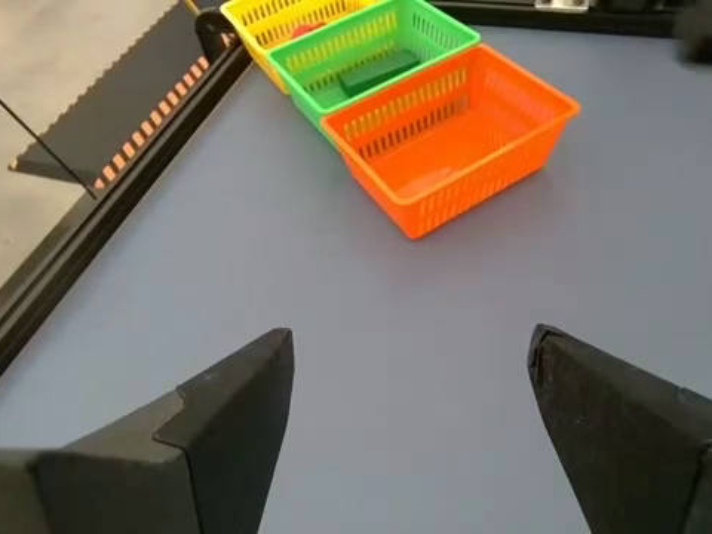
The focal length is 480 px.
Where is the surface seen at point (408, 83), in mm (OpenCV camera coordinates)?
(41, -141, 371)

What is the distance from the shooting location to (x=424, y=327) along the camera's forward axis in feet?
1.007

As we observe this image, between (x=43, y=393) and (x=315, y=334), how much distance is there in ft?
0.606

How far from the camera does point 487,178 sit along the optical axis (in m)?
0.328

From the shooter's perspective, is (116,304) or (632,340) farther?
(116,304)

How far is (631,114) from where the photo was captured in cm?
38.9

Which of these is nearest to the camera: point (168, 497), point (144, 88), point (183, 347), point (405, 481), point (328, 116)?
point (168, 497)

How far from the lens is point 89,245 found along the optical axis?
0.380 m

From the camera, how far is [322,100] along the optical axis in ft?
1.479

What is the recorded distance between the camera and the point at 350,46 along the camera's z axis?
0.447 meters

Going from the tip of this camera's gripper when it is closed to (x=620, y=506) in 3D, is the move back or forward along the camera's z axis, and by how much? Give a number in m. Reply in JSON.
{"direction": "back", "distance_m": 0.036}

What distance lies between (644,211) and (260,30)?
40.5cm

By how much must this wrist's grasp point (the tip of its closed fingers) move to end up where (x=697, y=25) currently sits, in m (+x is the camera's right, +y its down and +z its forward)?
(0.116, -0.111, 0.068)

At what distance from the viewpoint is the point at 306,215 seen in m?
0.377

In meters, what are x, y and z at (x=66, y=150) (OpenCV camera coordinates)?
(-1.137, -0.456, 1.902)

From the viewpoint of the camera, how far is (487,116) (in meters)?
0.397

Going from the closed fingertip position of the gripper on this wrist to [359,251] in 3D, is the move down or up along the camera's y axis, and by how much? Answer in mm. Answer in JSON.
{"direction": "up", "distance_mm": 31}

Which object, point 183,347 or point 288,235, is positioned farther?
point 288,235

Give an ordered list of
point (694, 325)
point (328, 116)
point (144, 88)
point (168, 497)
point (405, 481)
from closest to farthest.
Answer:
point (168, 497)
point (405, 481)
point (694, 325)
point (328, 116)
point (144, 88)

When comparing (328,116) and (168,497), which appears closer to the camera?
(168,497)

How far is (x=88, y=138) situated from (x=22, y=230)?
469 millimetres

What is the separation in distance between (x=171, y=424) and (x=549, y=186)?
35.0 centimetres

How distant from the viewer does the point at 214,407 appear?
6.9 centimetres

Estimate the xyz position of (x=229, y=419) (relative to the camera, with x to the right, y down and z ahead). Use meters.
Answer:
(-0.019, 0.022, 0.071)

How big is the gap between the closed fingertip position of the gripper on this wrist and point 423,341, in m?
0.196

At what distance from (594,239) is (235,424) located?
0.314 metres

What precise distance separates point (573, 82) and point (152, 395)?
0.423 meters
